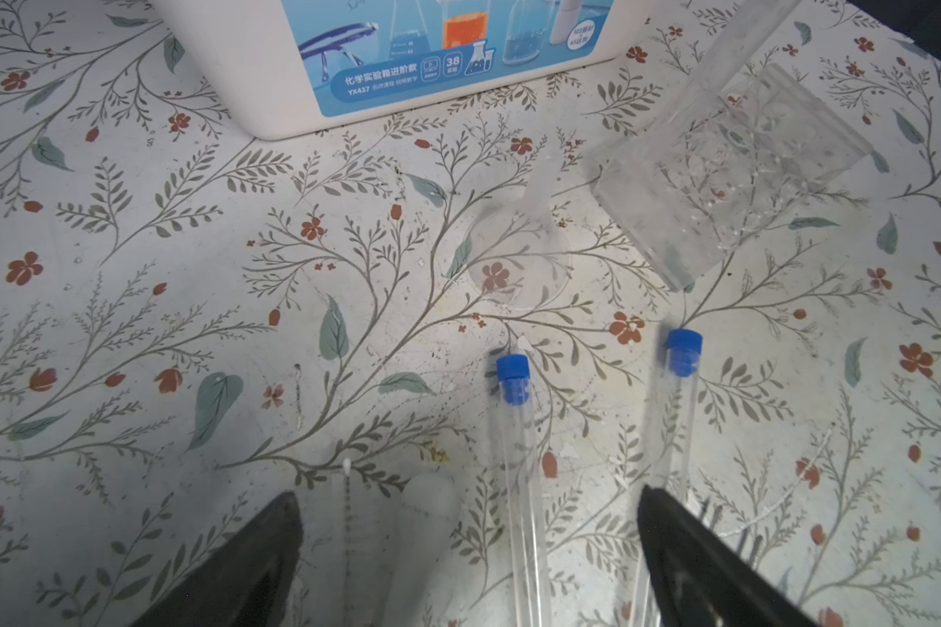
Operator: State the lateral offset of the test tube at pixel (515, 409) with respect to the gripper tips.
A. 2.3 centimetres to the right
B. 2.3 centimetres to the left
Robot: A. 2.3 centimetres to the right
Operator: Distance of the test tube at pixel (515, 409) from the lens?
A. 17.7 centimetres
B. 5.1 centimetres
C. 9.5 centimetres
Robot: A. 17.7 centimetres
